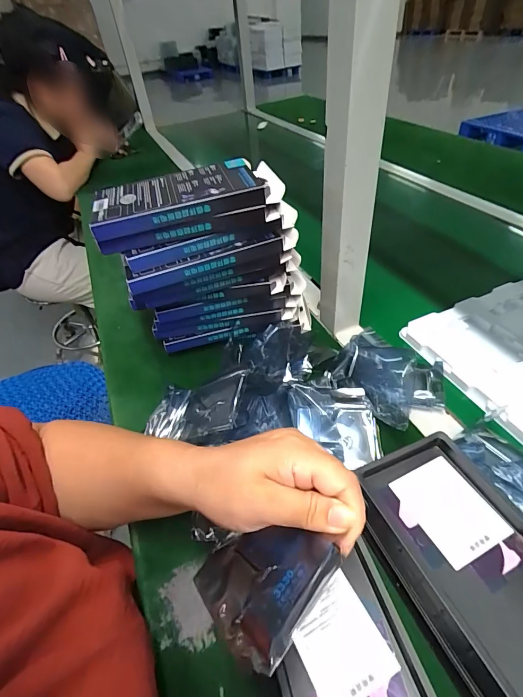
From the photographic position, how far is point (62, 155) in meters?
1.074

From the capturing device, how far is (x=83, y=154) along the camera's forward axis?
1080 millimetres

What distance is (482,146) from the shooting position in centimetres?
103.5

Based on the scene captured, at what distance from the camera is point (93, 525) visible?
0.301 meters

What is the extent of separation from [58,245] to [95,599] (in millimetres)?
1306

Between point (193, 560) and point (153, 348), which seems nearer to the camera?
point (193, 560)

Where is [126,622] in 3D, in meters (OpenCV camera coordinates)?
(-0.085, 0.173, 0.224)

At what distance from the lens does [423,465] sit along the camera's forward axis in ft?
0.960

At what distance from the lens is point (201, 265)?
0.358 meters

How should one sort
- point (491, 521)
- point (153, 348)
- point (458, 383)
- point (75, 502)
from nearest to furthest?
point (491, 521) < point (75, 502) < point (458, 383) < point (153, 348)

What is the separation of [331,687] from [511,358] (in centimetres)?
37.9

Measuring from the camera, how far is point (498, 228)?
684 millimetres

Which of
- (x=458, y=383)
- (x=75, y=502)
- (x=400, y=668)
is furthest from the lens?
(x=458, y=383)

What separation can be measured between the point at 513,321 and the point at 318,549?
43.6 cm

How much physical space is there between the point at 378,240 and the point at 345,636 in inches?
21.85

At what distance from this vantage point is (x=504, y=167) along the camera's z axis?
929mm

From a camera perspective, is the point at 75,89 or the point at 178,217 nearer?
the point at 178,217

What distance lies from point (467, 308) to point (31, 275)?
130.4 centimetres

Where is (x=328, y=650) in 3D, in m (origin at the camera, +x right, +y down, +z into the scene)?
(0.047, 0.209, 0.246)

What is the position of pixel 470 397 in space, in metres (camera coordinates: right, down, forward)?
(0.235, 0.055, 0.400)

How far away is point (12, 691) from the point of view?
0.536 feet

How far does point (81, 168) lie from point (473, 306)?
1161 millimetres
